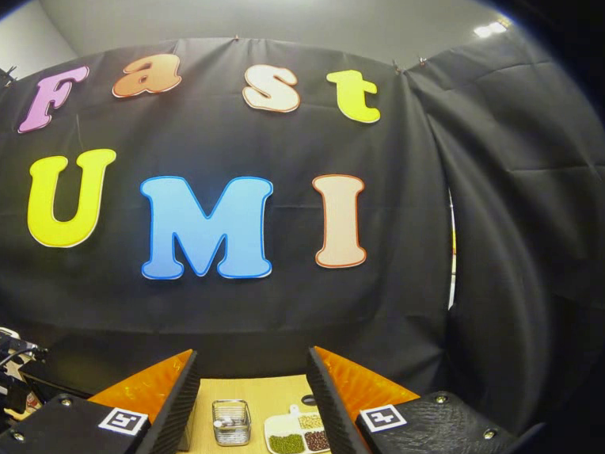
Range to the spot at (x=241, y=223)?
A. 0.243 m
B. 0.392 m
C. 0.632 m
C
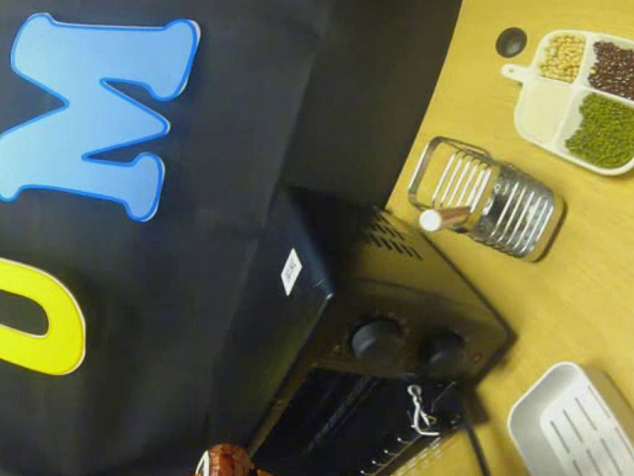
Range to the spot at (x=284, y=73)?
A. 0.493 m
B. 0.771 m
A
